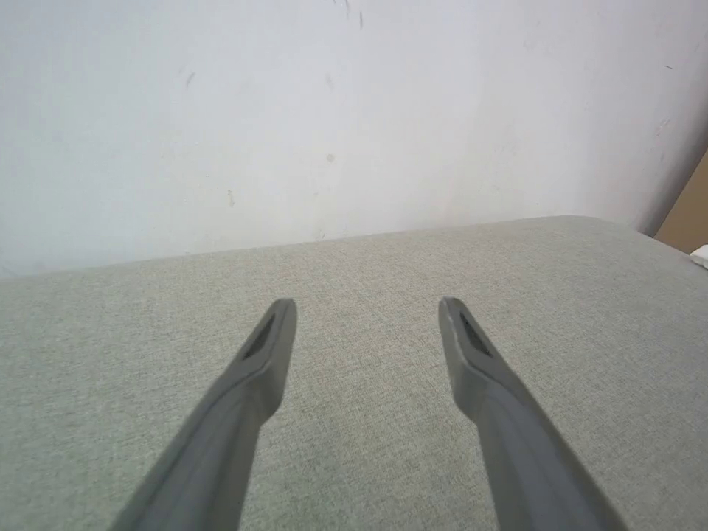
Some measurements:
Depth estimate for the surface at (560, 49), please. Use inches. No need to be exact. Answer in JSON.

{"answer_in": 20}

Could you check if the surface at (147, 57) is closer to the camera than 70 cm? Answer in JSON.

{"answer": true}

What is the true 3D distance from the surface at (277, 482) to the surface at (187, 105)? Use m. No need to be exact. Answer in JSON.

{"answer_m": 0.37}

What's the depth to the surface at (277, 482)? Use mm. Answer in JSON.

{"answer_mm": 147}

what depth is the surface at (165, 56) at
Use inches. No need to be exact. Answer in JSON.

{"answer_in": 14}

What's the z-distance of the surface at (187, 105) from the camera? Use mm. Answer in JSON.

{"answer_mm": 380}

